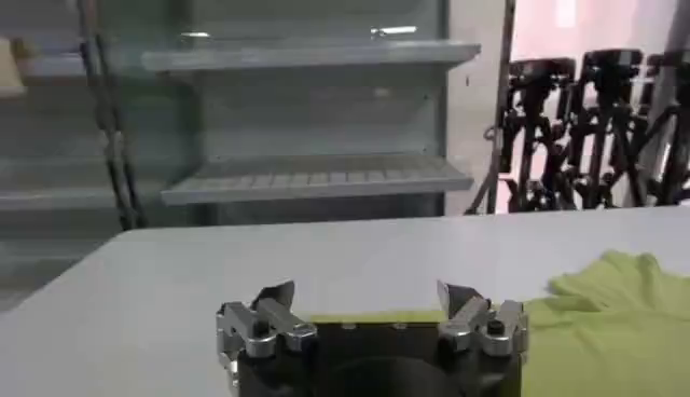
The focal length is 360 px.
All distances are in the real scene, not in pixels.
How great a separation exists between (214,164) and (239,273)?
3.188 feet

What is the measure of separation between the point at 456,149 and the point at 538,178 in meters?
0.324

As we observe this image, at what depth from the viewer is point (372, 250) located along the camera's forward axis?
485 millimetres

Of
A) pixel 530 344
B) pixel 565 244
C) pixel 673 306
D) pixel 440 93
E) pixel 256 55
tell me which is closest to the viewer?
pixel 530 344

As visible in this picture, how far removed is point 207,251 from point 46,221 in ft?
4.179

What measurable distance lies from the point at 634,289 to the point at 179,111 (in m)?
1.255

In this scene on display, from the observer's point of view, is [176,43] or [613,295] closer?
[613,295]

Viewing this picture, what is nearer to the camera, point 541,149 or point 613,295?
point 613,295

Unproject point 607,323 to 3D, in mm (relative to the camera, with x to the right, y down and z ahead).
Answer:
(243, 112, 328)

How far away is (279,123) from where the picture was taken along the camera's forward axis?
1.316 metres

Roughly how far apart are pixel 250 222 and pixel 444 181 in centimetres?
75.5

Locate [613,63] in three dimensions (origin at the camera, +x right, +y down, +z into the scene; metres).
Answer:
(0.845, -0.441, 1.112)

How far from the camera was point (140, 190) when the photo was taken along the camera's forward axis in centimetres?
93.4

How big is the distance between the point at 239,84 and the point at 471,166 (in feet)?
3.032

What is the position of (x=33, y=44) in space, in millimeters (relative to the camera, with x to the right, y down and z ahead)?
(-833, -422, 945)

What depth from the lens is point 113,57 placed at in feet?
2.745

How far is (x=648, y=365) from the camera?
0.279 meters

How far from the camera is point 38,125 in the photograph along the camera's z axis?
1271mm

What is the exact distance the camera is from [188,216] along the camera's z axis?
1237 millimetres

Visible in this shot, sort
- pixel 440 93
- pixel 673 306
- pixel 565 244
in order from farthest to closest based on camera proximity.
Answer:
pixel 440 93, pixel 565 244, pixel 673 306

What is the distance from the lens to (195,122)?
1.290 meters

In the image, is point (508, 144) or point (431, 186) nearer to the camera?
point (431, 186)

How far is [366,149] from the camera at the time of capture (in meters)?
1.358
